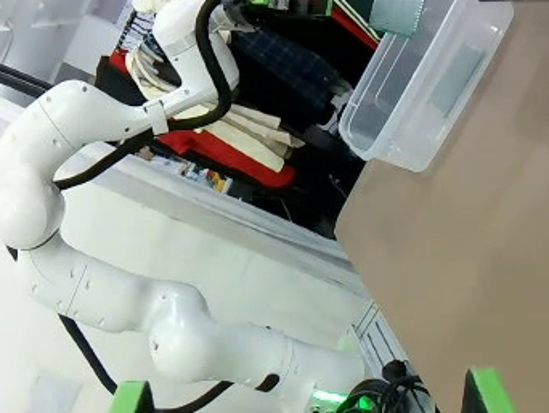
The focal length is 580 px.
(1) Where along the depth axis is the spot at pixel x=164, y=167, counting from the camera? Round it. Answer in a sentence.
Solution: In this image, the depth of the spot at pixel x=164, y=167 is roughly 241 cm.
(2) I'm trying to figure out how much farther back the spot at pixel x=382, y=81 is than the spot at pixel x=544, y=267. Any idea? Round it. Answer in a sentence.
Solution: The extra depth of the spot at pixel x=382, y=81 over the spot at pixel x=544, y=267 is 39 cm.
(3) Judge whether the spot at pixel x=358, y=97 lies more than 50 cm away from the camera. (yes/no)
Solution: yes
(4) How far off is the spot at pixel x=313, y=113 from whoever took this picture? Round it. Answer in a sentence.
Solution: The spot at pixel x=313, y=113 lies at roughly 208 cm from the camera.
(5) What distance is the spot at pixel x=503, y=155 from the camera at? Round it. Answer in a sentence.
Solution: The distance from the camera to the spot at pixel x=503, y=155 is 68 cm.
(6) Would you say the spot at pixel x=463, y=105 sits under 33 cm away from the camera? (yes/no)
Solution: no
